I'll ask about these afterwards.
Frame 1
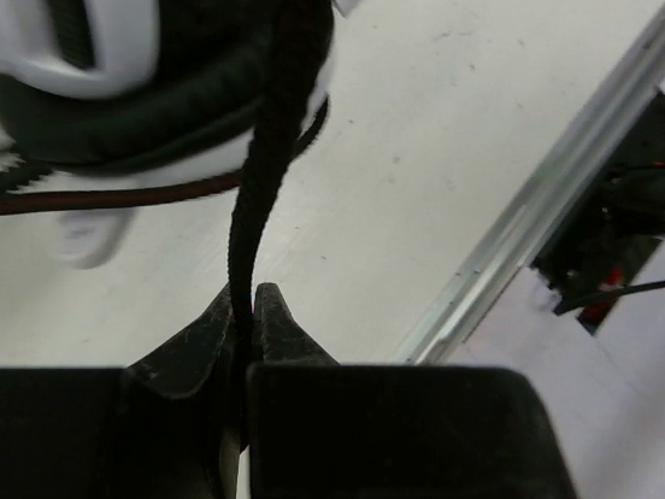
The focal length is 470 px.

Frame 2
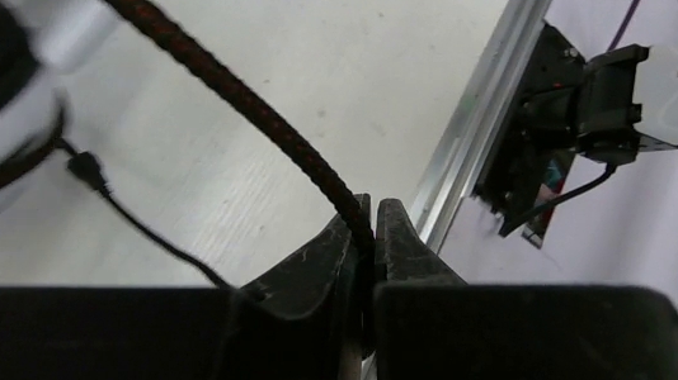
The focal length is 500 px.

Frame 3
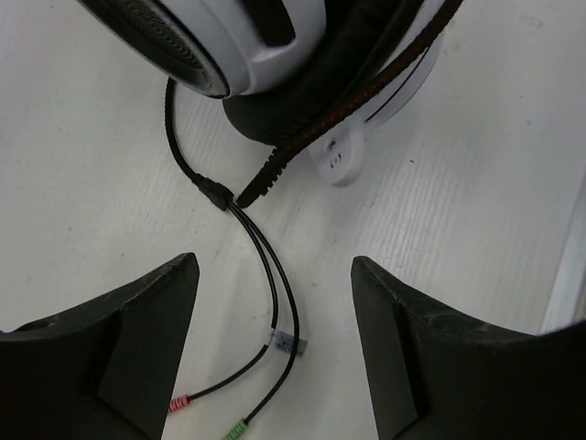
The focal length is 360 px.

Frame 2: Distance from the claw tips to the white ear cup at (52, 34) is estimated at 4.4 inches.
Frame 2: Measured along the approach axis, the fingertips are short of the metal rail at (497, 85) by 11.3 inches.
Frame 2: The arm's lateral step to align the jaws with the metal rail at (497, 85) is 4.2 inches right.
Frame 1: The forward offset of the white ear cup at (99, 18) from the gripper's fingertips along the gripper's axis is 0.3 inches.
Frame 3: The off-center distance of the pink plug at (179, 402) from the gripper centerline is 2.2 inches left.
